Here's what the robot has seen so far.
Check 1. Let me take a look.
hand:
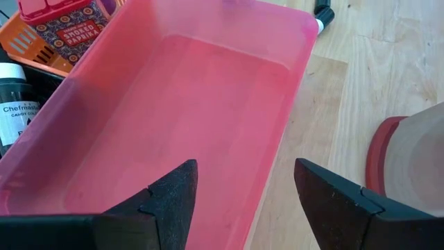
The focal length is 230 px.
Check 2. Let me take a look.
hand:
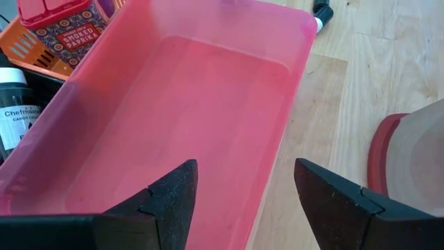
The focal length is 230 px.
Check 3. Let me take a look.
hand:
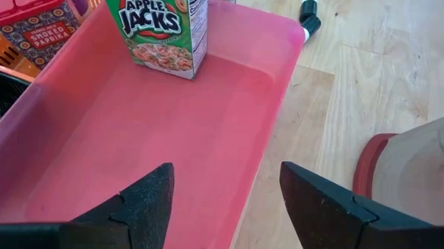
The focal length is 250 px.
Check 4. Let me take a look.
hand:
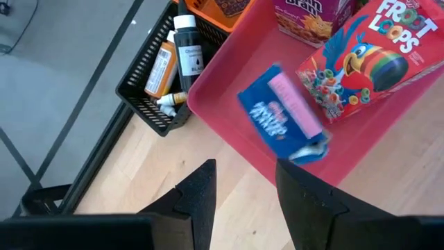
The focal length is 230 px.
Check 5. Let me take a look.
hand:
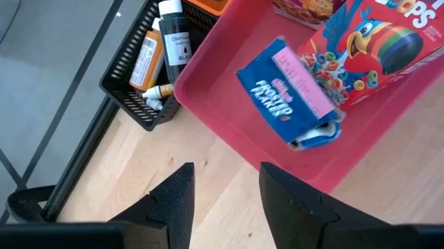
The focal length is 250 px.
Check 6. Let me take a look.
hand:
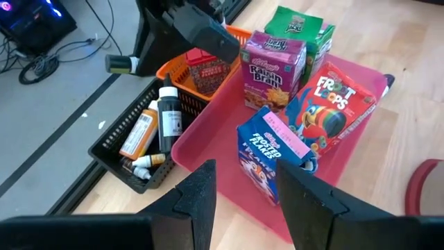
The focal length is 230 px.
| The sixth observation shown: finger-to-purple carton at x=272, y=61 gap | 188 mm |
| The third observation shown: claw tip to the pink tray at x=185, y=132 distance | 136 mm |
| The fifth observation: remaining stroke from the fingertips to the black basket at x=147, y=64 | 233 mm |
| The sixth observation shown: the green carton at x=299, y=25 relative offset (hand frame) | 84 mm to the right / 79 mm up / 211 mm forward |
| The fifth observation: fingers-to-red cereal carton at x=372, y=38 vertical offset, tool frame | 56 mm up |
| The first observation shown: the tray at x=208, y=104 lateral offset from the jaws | 28 mm to the left |
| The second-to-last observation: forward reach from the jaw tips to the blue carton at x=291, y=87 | 74 mm |
